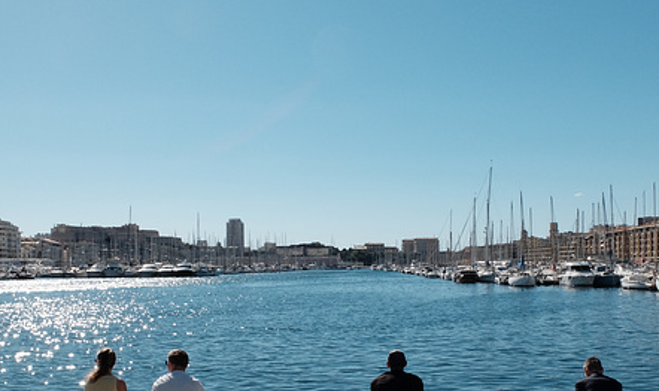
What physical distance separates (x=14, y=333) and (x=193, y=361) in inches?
703

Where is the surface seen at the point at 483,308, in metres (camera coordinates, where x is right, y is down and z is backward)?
(11.94, 8.72, -56.41)

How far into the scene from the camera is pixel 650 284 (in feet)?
237

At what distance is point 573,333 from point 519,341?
4.25 meters

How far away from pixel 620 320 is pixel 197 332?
79.4ft

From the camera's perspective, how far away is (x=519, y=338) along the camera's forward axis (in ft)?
110

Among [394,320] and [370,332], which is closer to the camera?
[370,332]

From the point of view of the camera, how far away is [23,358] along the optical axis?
2857 cm

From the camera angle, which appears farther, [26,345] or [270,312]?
[270,312]

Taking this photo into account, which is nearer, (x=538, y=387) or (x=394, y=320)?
(x=538, y=387)

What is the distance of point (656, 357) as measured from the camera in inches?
1016

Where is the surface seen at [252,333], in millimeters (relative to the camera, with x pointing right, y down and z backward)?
(-4046, 7292, -38732)

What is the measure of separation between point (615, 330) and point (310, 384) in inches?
823

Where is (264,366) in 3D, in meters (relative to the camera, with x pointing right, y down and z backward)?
(-2.25, 5.94, -25.45)

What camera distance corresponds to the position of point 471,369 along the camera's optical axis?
77.8 ft

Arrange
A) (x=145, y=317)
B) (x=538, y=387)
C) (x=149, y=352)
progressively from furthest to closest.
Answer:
(x=145, y=317) > (x=149, y=352) > (x=538, y=387)

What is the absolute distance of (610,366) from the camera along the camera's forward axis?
78.1 feet

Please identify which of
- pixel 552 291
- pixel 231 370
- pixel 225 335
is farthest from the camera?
pixel 552 291

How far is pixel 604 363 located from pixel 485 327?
49.4 feet

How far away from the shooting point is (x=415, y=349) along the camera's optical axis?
3003 cm

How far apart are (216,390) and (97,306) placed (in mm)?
50001

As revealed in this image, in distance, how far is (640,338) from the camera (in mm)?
32350

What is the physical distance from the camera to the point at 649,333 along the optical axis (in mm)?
34226
